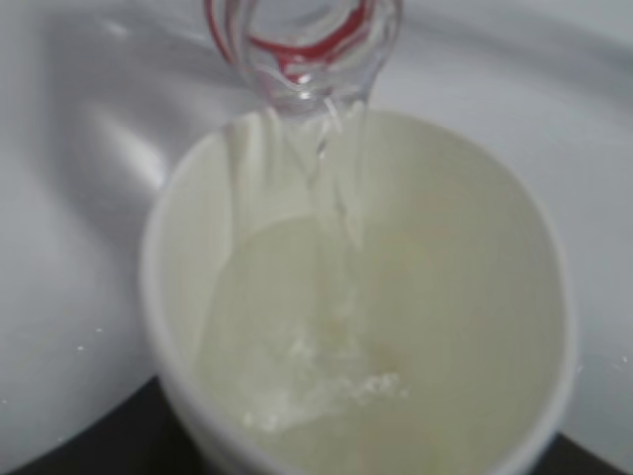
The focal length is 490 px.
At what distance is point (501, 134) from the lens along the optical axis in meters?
0.255

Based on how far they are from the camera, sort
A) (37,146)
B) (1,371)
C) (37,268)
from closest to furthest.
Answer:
(1,371) → (37,268) → (37,146)

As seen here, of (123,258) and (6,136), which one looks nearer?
(123,258)

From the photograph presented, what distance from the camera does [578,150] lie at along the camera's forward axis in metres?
0.252

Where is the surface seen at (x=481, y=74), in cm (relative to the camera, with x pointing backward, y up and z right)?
(-30.5, 9.1, 10.3)

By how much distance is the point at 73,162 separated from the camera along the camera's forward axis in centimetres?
19.7

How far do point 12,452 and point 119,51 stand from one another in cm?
21.6

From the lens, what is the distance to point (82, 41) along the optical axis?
0.273 meters

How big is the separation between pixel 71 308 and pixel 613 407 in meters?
0.165

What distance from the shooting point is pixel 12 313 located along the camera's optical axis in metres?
0.144

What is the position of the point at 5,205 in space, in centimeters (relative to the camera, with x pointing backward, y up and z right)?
(-17.6, 0.6, -11.1)

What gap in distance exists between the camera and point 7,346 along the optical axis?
0.137m

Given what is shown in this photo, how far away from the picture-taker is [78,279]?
156 mm

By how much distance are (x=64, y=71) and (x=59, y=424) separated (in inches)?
7.38

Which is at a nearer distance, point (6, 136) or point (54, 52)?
point (6, 136)

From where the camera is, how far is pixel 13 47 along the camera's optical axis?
258 millimetres

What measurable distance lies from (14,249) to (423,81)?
226mm
